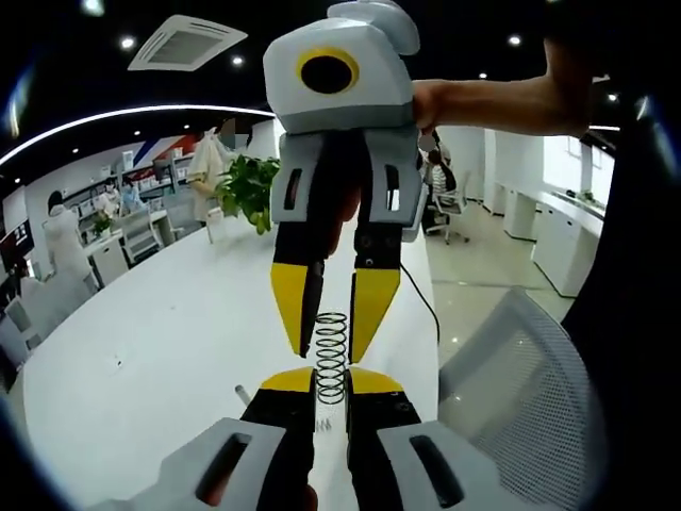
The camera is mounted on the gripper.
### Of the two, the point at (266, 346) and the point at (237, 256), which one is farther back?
The point at (237, 256).

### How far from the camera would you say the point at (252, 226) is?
About 1.055 m.

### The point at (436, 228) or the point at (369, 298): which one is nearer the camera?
The point at (369, 298).

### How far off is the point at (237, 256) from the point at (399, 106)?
About 0.741 m.

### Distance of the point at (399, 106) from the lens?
About 0.090 m.

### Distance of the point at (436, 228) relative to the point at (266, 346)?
About 3.016 m.

